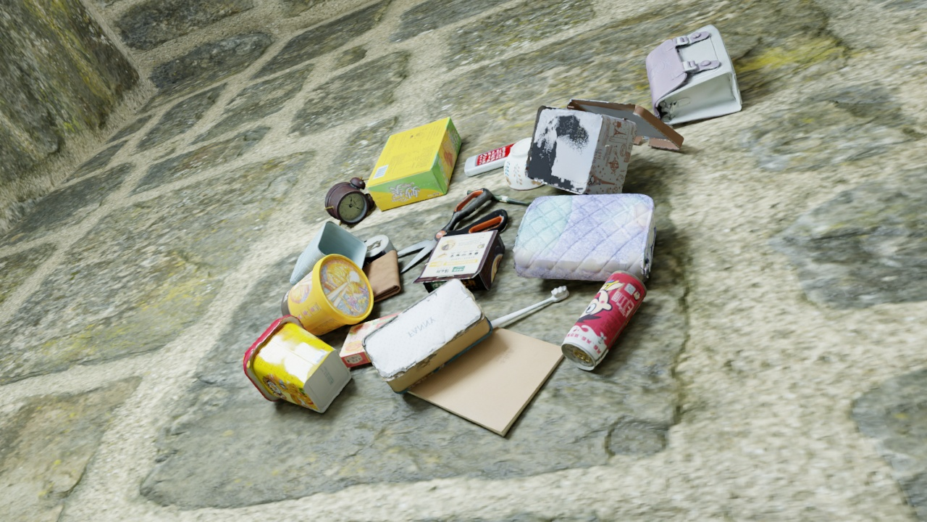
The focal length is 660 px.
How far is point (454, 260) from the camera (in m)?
1.05
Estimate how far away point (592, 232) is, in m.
0.92
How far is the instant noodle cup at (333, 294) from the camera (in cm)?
109.8
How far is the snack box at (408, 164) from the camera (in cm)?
141.0
